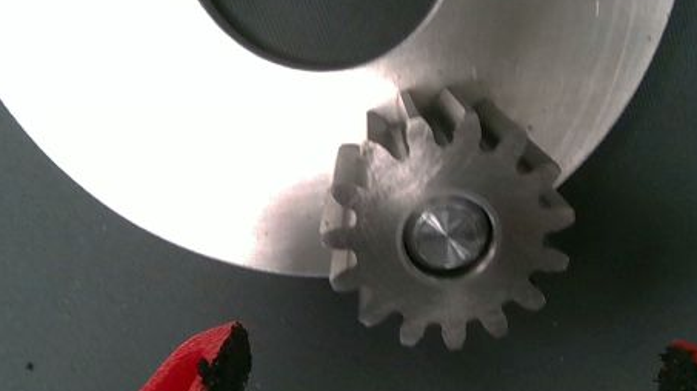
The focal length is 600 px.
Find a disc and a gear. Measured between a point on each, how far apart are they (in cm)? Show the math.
Disc: pixel (208, 139), depth ≈ 11.2 cm
Gear: pixel (443, 208), depth ≈ 9.4 cm
Difference across the image ≈ 4.5 cm
Depth difference = 11.2 - 9.4 = 1.8 cm
Straight-line distance = √(difference across the image² + depth difference²) = √(4.5² + 1.8²) = 4.8 cm
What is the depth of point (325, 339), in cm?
14.0
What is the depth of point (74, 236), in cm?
12.8
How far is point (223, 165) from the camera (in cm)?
11.4
